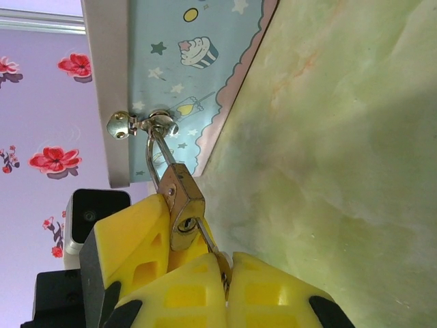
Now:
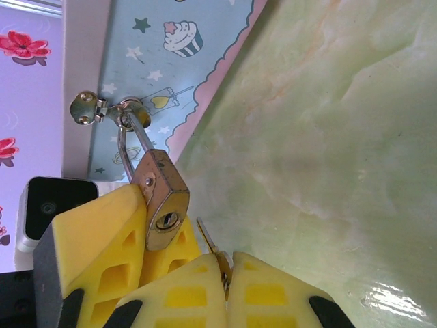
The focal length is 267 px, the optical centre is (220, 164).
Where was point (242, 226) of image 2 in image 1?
[274, 230]
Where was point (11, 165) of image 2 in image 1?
[76, 173]
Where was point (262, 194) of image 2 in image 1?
[293, 193]
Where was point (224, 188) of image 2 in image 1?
[254, 188]
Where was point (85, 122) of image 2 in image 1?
moved
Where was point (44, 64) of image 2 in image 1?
hidden
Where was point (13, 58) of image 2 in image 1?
[74, 78]
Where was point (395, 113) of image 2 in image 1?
out of view
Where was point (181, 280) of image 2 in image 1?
on the gripper
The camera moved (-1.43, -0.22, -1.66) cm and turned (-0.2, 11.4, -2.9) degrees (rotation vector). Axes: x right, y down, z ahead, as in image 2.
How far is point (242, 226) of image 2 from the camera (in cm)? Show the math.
Match in image 1: (274, 230)
Lens distortion: small
With the camera's turn undone = (274, 230) rotated by (0.2, -11.4, 2.9) degrees = (217, 229)
Disparity in x = 217 - 242 = -25 px
Pixels from centre = 217 - 220 = -3 px
Depth = (focal length * move right - pixels from centre * move ahead) / disparity = (267 * (-1.43) - (-3) * (-1.66)) / (-25) = (-381.81 - 4.98) / (-25) = -386.79 / (-25) = 15.5 cm
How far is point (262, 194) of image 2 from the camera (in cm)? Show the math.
Match in image 1: (293, 193)
Lens distortion: small
With the camera's turn undone = (293, 193) rotated by (0.2, -11.4, 2.9) degrees = (237, 193)
Disparity in x = 237 - 262 = -25 px
Pixels from centre = 237 - 220 = 17 px
Depth = (focal length * move right - pixels from centre * move ahead) / disparity = (267 * (-1.43) - 17 * (-1.66)) / (-25) = (-381.81 - (-28.22)) / (-25) = -353.59 / (-25) = 14.1 cm
